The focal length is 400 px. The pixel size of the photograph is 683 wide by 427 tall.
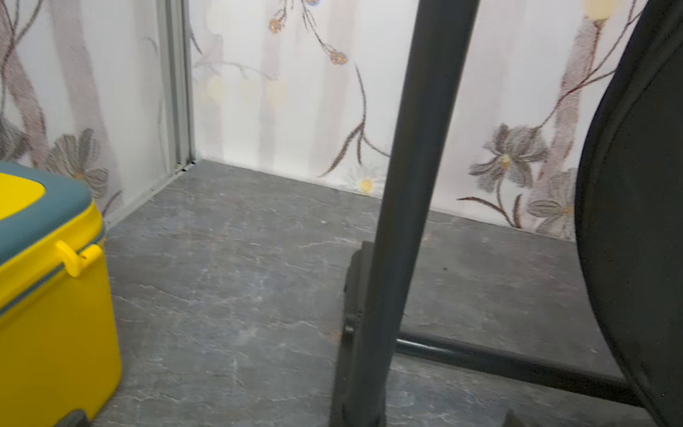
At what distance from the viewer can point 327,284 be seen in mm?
393

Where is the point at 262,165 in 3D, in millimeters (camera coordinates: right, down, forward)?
(-132, -75, 648)

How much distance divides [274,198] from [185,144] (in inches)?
8.28

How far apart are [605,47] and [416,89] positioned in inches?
18.81

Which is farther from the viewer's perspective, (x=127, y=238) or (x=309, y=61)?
(x=309, y=61)

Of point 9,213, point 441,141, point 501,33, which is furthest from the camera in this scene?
point 501,33

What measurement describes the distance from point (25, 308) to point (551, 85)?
0.581 m

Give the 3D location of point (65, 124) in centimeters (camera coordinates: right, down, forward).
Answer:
(-31.4, -9.6, 42.4)

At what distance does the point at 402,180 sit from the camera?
169 mm

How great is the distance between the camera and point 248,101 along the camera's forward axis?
2.000ft

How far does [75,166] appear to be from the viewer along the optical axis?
44.5cm

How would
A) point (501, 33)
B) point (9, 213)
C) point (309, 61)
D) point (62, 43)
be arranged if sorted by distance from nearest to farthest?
point (9, 213)
point (62, 43)
point (501, 33)
point (309, 61)

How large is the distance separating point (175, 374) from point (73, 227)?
136 millimetres

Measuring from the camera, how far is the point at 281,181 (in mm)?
546

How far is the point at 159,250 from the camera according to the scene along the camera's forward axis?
39.7 centimetres

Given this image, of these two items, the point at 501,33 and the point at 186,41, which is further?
the point at 186,41

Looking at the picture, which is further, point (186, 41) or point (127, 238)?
point (186, 41)

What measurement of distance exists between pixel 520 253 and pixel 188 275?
367 millimetres

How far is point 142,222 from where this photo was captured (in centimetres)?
43.2

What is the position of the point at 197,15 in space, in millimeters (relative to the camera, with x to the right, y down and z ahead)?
(-213, -272, 564)

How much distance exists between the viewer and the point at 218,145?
65.0 cm

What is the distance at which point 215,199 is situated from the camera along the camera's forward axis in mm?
489

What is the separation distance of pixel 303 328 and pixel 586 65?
45.6 centimetres
